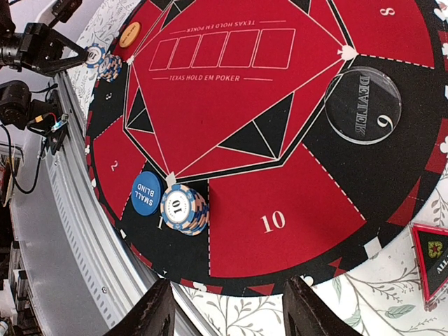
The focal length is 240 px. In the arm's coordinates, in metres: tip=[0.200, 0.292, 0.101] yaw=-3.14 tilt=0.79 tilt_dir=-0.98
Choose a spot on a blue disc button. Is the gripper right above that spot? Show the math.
Blue disc button: at (147, 188)
Spot straight below the gripper: (284, 253)
Error right in the image ~ -0.143 m
Error up in the image ~ 0.059 m
Image right, in the arm's axes = (cos(yaw), sin(yaw)) = (cos(-3.14), sin(-3.14)) = (-1.000, -0.002)
Image up, in the arm's axes = (-sin(yaw), cos(yaw)) = (0.002, -1.000)
Move = error right * image right + error up * image up = -0.143 * (-1.000, -0.002) + 0.059 * (0.002, -1.000) = (0.143, -0.059) m
Goal = tip + move = (0.200, 0.292) + (0.143, -0.059) = (0.343, 0.233) m
Length of the move = sqrt(0.143**2 + (-0.059)**2) = 0.155 m
Lined up (within 0.02 m)? 0.155 >= 0.02, so no
